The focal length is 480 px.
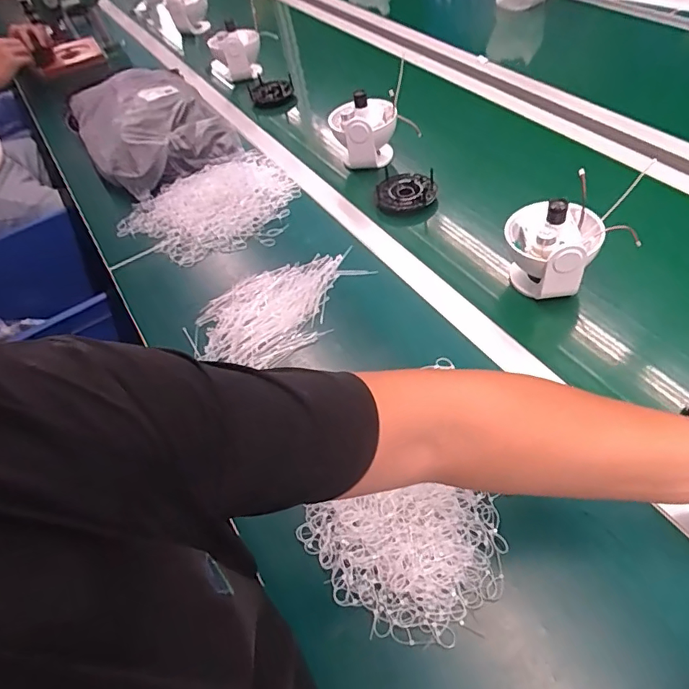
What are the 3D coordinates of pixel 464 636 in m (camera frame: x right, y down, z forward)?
(0.103, 0.250, 0.389)

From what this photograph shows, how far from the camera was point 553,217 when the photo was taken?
0.57 metres

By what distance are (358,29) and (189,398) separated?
54.20 inches

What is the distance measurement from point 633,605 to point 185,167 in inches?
37.50

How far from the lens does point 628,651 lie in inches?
14.39

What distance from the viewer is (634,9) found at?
1163 mm

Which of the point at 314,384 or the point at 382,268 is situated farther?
the point at 382,268

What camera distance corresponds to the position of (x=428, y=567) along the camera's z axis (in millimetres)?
414

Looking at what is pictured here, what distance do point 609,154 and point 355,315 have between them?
0.56 meters

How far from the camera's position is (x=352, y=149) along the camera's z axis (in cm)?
85.4

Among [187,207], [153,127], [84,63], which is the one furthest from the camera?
[84,63]

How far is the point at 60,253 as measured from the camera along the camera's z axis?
4.281 feet

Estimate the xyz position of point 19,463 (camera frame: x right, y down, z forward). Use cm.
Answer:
(-12.7, 4.8, 19.9)

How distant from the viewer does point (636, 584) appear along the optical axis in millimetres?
395

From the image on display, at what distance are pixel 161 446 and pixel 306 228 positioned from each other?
0.61 m

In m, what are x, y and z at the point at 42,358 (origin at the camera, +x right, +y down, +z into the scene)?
(-0.134, 0.007, 0.228)

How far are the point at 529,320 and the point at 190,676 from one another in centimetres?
57.4

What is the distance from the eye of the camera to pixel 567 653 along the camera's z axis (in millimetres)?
371

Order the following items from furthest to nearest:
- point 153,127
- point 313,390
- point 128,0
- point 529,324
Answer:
point 128,0 > point 153,127 > point 529,324 > point 313,390

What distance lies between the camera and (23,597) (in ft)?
0.60

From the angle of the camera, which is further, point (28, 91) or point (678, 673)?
point (28, 91)

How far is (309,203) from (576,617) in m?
0.71

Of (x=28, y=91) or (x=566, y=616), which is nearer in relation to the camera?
(x=566, y=616)
